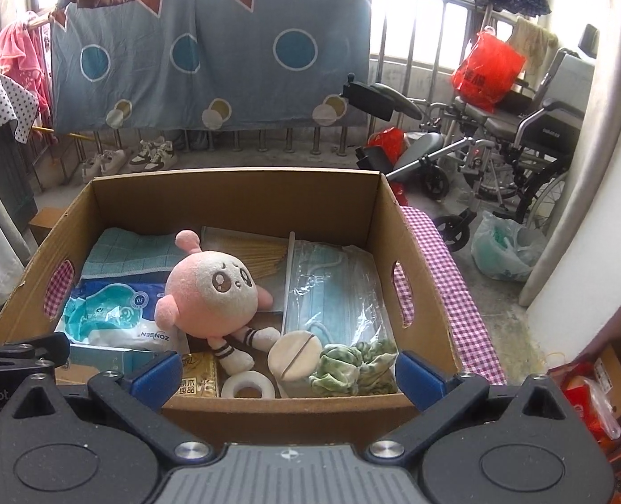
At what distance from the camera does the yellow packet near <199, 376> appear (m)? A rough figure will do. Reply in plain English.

From the lens, the yellow packet near <199, 376> is about 0.27 meters away.

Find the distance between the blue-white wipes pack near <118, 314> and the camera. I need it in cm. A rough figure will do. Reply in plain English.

Along the camera's viewing axis, the blue-white wipes pack near <118, 314> is 29 centimeters out.

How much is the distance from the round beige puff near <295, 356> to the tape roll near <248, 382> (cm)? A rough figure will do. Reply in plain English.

Going straight from the round beige puff near <295, 356> to the tape roll near <248, 382> covers 5 centimeters.

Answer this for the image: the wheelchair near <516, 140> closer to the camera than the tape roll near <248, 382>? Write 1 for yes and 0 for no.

0

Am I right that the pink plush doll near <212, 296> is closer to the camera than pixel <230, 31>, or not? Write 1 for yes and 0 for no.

1

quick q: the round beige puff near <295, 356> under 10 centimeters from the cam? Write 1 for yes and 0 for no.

0

